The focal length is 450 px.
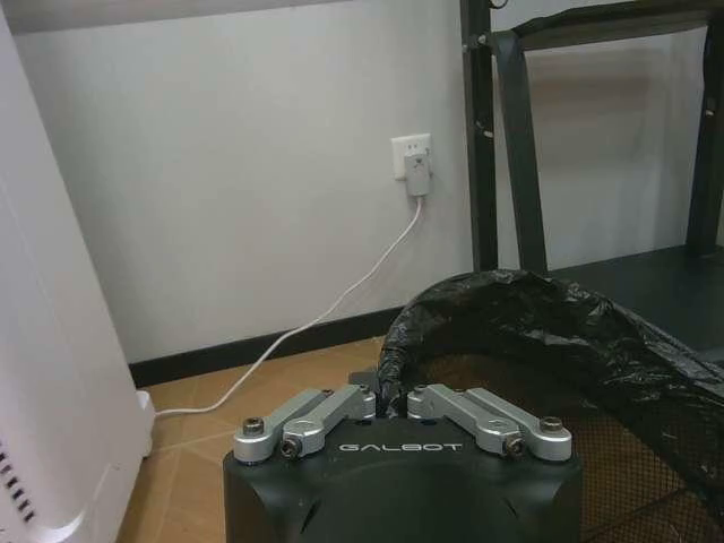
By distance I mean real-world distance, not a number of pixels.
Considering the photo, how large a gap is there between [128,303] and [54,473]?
521 mm

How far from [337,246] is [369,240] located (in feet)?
0.232

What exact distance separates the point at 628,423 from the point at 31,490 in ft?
1.691

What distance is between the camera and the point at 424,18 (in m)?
0.856

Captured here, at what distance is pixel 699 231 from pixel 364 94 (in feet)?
2.638

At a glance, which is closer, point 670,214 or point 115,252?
point 115,252

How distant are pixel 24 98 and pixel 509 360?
23.95 inches

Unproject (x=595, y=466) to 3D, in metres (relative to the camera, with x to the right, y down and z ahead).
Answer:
(0.150, 0.121, 0.284)

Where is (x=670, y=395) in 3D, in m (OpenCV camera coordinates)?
(0.186, 0.071, 0.266)

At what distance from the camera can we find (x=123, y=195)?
0.841m

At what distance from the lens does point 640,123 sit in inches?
40.32

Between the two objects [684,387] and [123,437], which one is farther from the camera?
[123,437]

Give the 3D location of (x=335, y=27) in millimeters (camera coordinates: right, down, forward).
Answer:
(-50, -469, 828)

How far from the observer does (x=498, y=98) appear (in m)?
0.928

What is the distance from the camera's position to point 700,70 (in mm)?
1012

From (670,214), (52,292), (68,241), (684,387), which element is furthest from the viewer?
(670,214)

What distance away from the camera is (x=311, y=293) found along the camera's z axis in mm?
983

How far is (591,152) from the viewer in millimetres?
1020

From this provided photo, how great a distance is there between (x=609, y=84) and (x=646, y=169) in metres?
0.233

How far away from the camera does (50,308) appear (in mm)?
481

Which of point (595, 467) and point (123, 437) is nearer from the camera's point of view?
point (595, 467)

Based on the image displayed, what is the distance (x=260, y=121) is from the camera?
0.852 meters

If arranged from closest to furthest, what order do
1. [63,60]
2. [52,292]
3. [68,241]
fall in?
1. [52,292]
2. [68,241]
3. [63,60]
